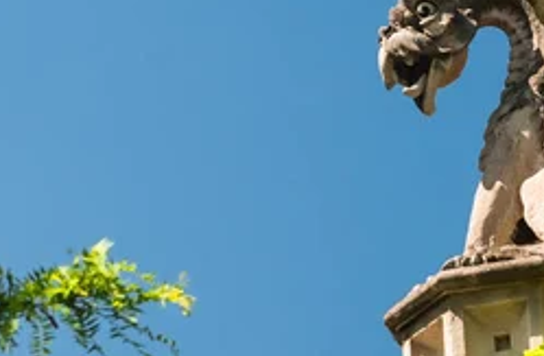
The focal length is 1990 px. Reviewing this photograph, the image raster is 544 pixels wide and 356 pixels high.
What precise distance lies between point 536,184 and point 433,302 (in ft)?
3.25

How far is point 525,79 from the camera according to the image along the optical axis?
11.8 metres

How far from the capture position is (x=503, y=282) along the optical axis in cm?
1041

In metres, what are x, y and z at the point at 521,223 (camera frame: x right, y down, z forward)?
(1.43, 0.26, 11.40)

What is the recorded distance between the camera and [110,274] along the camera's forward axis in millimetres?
8650

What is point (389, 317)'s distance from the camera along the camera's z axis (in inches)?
432

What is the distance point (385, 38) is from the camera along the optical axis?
1217cm

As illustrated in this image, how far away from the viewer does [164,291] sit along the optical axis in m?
8.71

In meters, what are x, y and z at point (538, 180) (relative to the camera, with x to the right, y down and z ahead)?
(1.49, 0.01, 11.10)

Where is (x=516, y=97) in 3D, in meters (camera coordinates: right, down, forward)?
(1.45, -0.48, 11.80)

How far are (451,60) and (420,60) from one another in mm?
185

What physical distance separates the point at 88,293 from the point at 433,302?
2.57 metres

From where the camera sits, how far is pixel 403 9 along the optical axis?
12134 mm

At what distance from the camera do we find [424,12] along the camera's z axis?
12082mm

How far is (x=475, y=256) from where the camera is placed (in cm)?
1063
